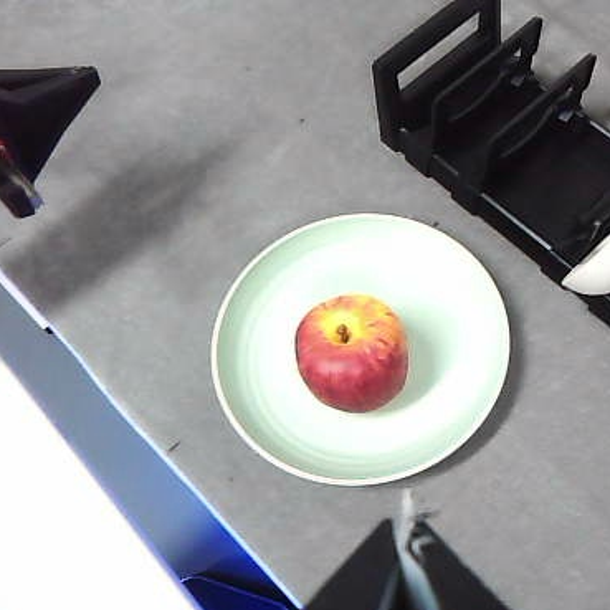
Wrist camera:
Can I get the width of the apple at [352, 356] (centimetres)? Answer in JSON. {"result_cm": 6.8}
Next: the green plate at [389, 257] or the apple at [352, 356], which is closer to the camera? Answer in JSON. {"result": "apple"}
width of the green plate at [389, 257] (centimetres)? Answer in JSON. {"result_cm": 19.8}
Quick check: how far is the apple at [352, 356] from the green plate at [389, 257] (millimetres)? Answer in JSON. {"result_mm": 121}
